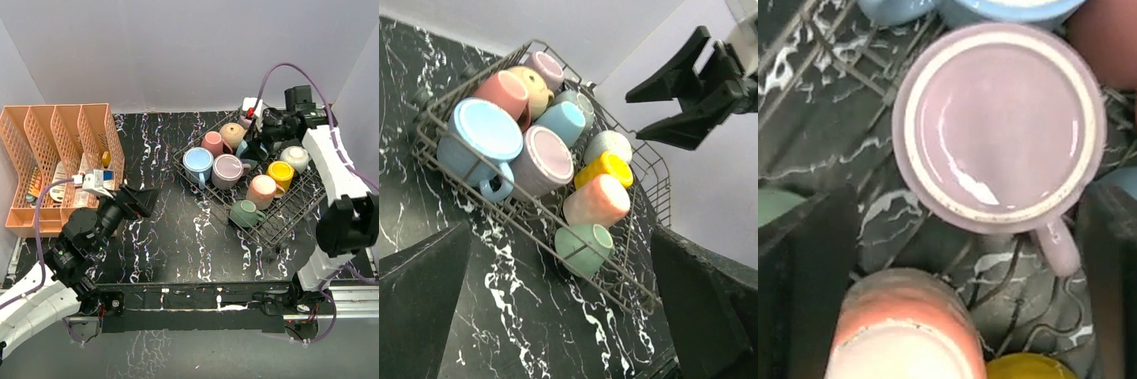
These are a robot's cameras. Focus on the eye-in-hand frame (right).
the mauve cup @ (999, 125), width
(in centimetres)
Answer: 10.1 centimetres
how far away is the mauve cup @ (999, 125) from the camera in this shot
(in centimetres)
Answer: 27.9 centimetres
